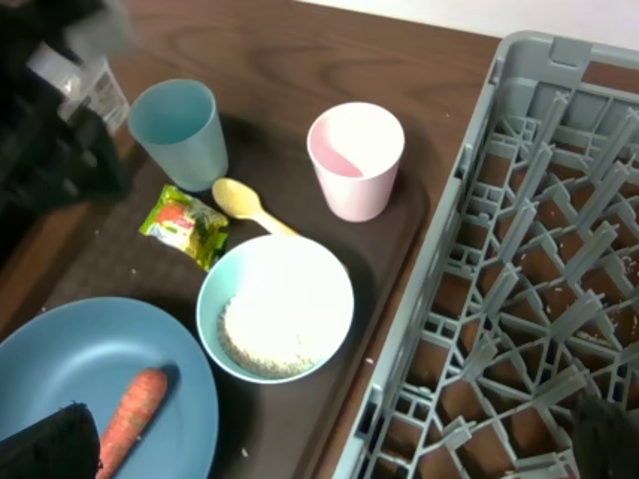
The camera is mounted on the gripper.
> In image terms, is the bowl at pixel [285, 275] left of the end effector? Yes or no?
yes
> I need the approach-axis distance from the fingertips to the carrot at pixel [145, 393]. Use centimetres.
22.1
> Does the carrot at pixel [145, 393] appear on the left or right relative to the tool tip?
left
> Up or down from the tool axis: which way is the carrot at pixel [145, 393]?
down
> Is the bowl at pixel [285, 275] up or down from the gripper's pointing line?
down
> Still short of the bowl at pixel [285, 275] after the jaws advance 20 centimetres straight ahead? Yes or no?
yes
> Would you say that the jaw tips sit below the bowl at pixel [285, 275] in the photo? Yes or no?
yes
